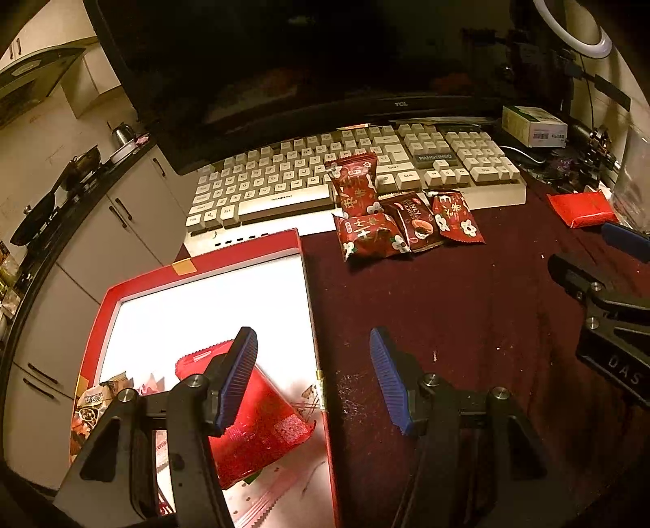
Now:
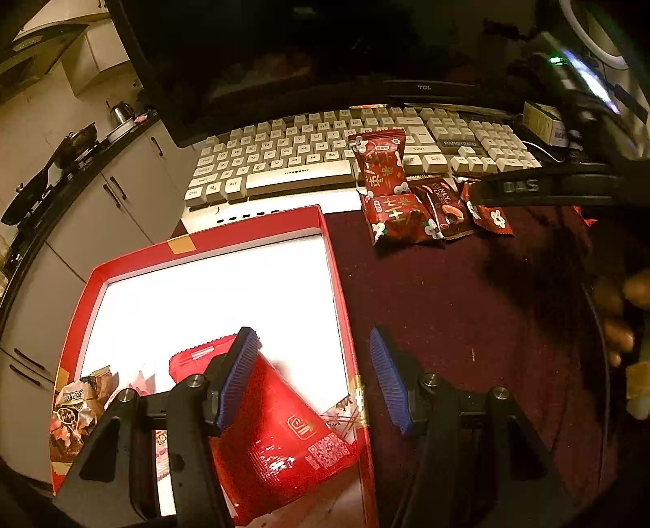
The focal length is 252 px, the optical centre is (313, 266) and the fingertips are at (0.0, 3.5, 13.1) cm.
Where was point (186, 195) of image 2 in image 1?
[187, 222]
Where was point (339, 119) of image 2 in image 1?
[321, 144]
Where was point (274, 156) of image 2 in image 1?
[262, 184]
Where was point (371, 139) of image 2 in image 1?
[344, 164]
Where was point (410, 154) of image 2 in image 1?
[383, 174]
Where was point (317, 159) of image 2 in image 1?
[299, 184]
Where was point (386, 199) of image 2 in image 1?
[357, 220]
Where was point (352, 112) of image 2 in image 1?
[333, 135]
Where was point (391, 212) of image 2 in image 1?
[360, 232]
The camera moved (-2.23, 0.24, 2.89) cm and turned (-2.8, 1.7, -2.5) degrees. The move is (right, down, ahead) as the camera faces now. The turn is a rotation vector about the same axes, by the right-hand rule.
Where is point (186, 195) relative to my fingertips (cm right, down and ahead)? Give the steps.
Match in image 1: (187, 222)
Lens distortion: too large to triangulate
Estimated depth ≈ 24.1 cm
Right of the camera ≈ -13.8 cm
Down from the camera ≈ -7.8 cm
From the fingertips = (right, down, depth) − fingertips = (-13.8, -7.8, 24.1) − (0.0, 3.5, 13.1) = (-13.8, -11.3, 11.0) cm
Would closing now pinch that exact spot? no
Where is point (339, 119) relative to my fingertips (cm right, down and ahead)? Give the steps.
Match in image 1: (321, 144)
Lens distortion: too large to triangulate
Estimated depth ≈ 26.4 cm
Right of the camera ≈ 3.1 cm
Down from the camera ≈ -17.7 cm
From the fingertips = (right, down, depth) − fingertips = (3.1, -17.7, 26.4) − (0.0, 3.5, 13.1) = (3.1, -21.2, 13.3) cm
Would closing now pinch that exact spot? no
